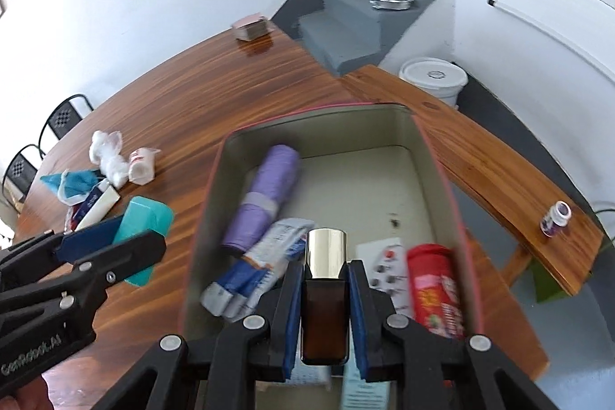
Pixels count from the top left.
Query: Suppose you skip the small bottle located at (556, 217) except when it is farther from the camera than the purple roll. Do you skip the small bottle located at (556, 217)?
Result: no
Query: In a swap of the purple roll and the small bottle located at (556, 217), is the purple roll's trip across the image toward the right or left?
Result: right
Query: Of the purple roll or the small bottle located at (556, 217), which would a right-moving sweep hit last?
Result: the small bottle
Query: To centre the white bucket located at (442, 79) in a zoomed-in view, which direction should the view window pan, left or right?
Result: right
Query: Applying a synthetic depth-of-field filter focused right near the lens, which would lose more detail, the small bottle located at (556, 217) or the purple roll?
Result: the small bottle
